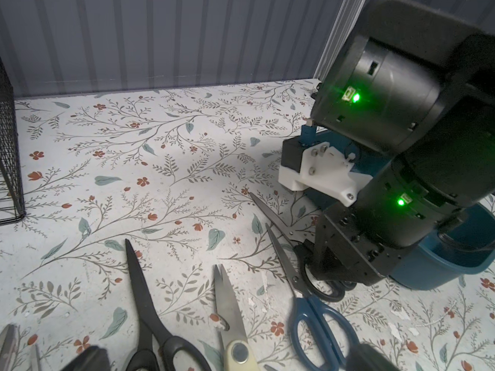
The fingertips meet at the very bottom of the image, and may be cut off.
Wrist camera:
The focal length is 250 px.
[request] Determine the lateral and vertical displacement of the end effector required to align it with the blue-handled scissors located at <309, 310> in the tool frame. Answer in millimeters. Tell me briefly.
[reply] Move 84 mm to the right and 107 mm down.
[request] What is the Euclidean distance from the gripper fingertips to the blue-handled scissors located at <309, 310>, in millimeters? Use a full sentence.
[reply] The distance from the fingertips to the blue-handled scissors located at <309, 310> is 182 mm.
